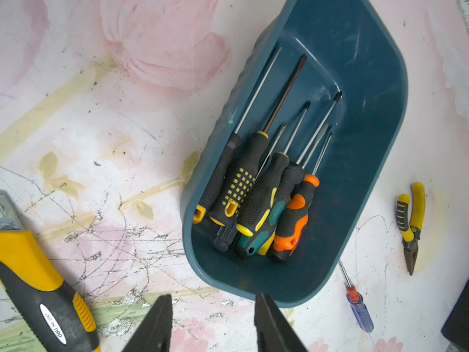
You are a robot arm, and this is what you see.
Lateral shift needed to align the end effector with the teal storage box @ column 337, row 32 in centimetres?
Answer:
11.6 right
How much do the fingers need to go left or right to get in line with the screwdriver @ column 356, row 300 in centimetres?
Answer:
21.4 right
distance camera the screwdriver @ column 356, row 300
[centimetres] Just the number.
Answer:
32.1
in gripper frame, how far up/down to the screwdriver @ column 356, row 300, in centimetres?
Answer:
20.0 down
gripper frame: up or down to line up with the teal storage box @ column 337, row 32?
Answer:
up
